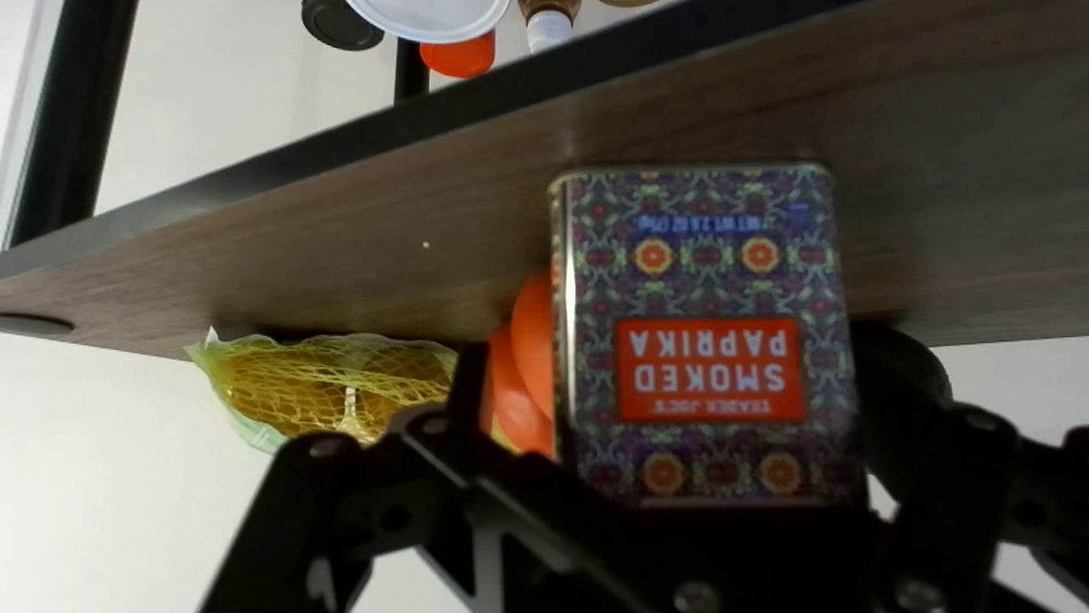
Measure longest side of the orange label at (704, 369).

4cm.

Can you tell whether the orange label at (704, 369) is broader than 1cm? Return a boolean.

True

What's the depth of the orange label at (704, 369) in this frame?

13cm.

